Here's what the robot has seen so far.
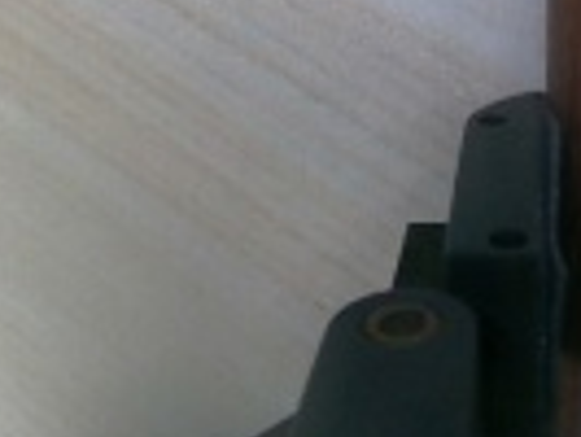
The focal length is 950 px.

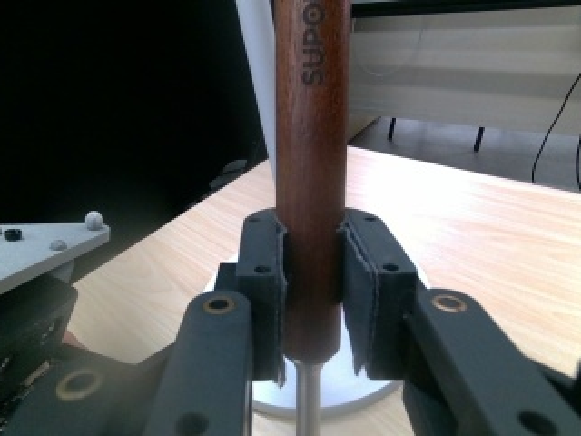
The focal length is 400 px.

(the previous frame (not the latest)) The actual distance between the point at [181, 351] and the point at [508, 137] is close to 5.5 cm.
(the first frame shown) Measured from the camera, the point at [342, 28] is 11.4 cm away.
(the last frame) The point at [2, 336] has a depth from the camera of 11.1 cm.
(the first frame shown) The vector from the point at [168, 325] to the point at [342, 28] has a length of 4.1 cm.
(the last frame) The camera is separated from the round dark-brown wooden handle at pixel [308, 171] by 8.9 cm.
